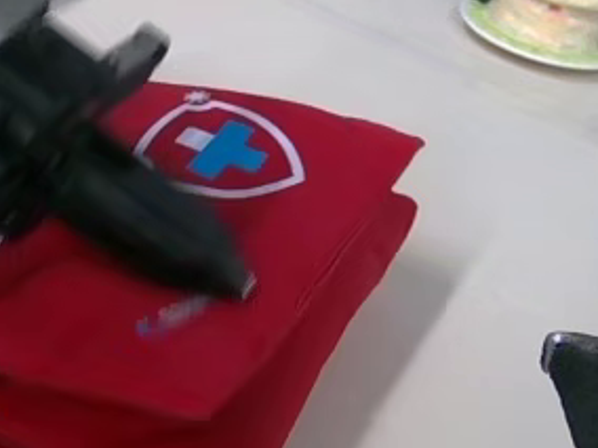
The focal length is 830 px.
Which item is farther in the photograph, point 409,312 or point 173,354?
point 409,312

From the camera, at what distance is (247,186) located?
292mm

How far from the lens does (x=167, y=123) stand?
12.43 inches

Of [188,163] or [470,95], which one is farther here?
[470,95]

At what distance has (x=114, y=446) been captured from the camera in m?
0.229

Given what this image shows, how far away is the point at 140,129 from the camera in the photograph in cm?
31.2

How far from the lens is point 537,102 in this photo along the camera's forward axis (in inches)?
21.71

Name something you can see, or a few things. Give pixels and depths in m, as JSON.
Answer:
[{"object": "folded red pouch", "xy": [323, 217], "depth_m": 0.284}]

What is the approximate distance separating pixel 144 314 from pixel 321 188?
0.086 meters

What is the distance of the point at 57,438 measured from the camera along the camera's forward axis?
232 millimetres

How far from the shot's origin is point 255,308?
0.248 metres

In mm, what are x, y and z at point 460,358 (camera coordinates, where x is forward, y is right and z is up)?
(328, 62, -53)

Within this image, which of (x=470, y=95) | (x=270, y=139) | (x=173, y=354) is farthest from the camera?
(x=470, y=95)

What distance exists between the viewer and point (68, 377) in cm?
22.1

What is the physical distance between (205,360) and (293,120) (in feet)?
0.409

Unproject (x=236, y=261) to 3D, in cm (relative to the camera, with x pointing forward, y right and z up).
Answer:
(25.2, -1.9, -1.2)

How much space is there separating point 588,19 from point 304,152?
0.347m
